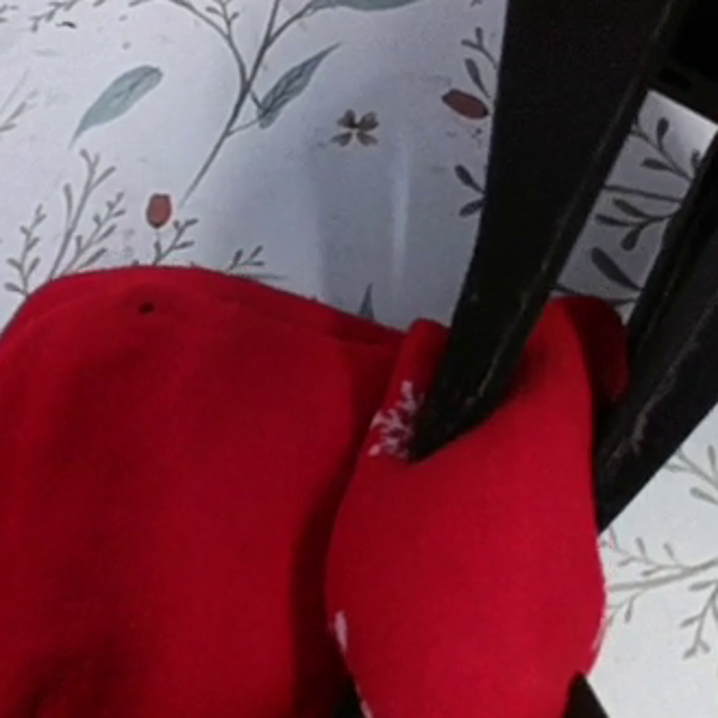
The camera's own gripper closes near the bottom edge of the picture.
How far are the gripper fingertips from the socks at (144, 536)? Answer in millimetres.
51 mm in a straight line.
